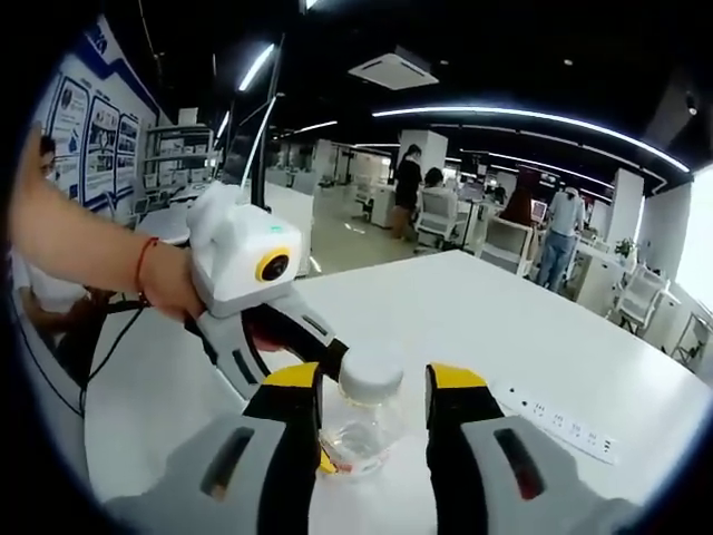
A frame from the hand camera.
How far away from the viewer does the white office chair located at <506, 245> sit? 178.4cm
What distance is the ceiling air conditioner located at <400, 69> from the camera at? 232.4cm
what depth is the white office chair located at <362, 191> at 470.0cm
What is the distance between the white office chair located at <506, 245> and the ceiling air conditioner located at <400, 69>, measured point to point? 254.0cm
